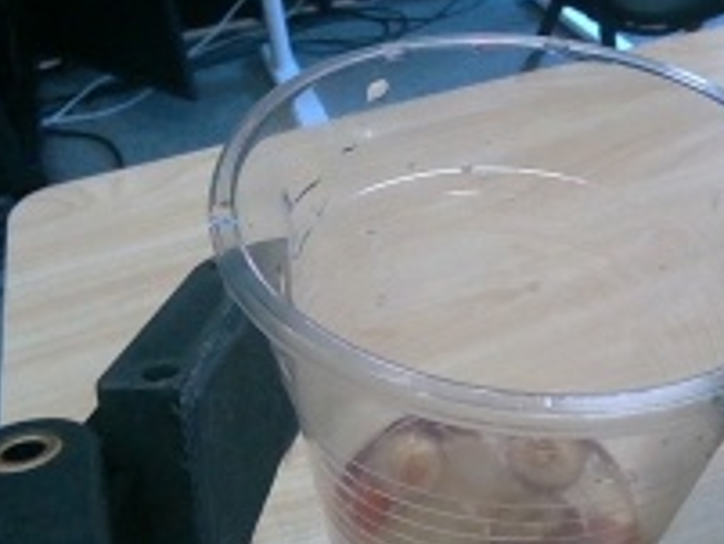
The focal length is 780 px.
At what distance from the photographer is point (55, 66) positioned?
2.098 metres

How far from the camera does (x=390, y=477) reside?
7.7cm

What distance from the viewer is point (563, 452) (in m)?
0.067

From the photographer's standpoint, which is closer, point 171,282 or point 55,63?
point 171,282

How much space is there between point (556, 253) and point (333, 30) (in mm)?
2094

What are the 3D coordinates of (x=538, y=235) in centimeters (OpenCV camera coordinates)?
(3.0, -0.6, 13.1)

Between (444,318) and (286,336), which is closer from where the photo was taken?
(286,336)

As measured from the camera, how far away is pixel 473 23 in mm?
2057

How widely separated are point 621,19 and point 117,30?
42.84 inches

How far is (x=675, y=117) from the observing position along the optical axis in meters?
0.104

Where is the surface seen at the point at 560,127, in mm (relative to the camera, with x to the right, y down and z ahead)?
(30, -22, 116)

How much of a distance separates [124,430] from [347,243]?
2.03 inches

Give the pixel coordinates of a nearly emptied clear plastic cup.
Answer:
(527, 365)

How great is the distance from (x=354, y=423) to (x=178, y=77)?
5.361 feet

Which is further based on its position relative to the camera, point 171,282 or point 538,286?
point 171,282

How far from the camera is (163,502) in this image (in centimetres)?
7.7

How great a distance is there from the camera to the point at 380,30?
2.093m

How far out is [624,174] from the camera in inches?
4.55
